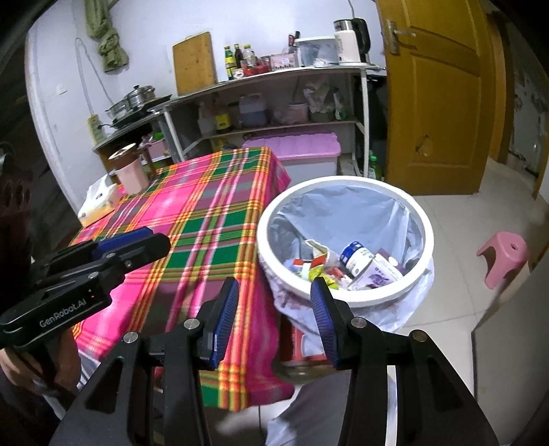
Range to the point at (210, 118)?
118.6 cm.

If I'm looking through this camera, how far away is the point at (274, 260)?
24.3 cm.

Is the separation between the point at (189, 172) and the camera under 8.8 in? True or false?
False.

